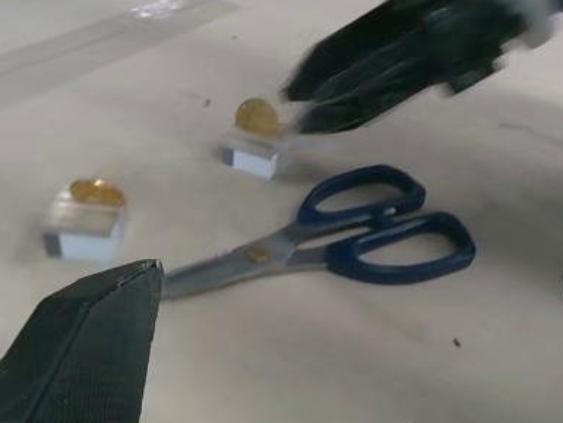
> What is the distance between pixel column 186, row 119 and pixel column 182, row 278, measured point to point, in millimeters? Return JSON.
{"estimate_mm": 132}
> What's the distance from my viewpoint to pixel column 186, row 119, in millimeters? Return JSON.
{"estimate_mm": 341}
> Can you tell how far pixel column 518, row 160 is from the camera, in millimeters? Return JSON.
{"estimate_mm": 352}
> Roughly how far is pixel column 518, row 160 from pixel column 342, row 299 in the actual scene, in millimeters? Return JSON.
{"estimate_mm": 177}
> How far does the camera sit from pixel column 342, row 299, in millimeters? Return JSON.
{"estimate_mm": 243}
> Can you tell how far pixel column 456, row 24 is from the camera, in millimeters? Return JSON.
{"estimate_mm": 237}
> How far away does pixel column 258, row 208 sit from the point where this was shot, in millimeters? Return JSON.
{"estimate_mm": 284}
